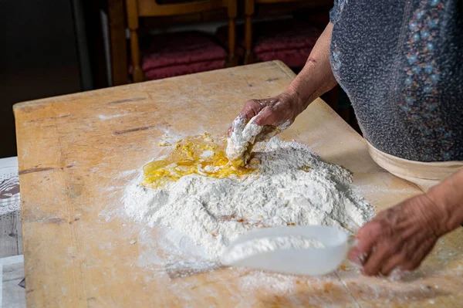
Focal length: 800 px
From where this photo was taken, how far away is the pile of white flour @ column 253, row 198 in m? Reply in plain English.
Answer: I'd estimate 1.28 m.
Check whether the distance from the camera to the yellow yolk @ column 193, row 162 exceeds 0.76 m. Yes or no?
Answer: yes
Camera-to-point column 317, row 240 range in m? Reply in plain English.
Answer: Looks like 1.11 m.
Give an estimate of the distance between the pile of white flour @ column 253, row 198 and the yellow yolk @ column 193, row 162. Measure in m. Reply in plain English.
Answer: Just about 0.18 m.
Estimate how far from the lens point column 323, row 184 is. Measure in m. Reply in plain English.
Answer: Around 1.29 m.
